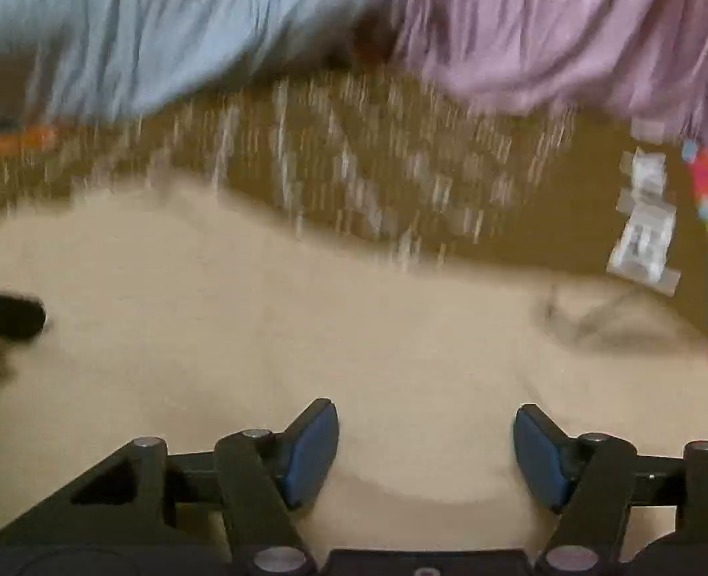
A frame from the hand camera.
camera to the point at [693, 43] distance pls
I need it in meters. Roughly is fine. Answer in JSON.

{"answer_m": 0.83}

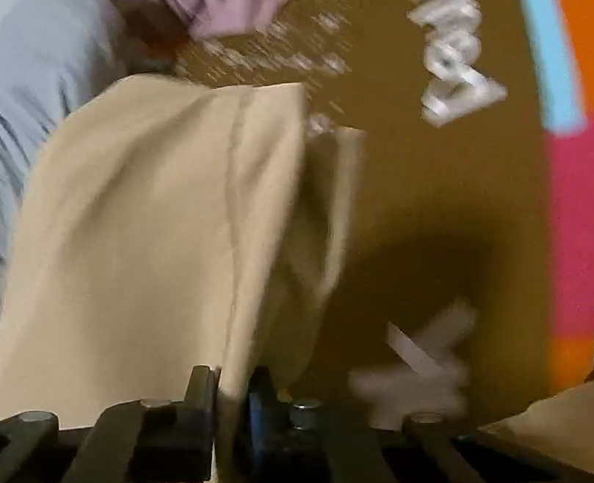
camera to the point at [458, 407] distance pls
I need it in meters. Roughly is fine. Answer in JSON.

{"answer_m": 0.27}

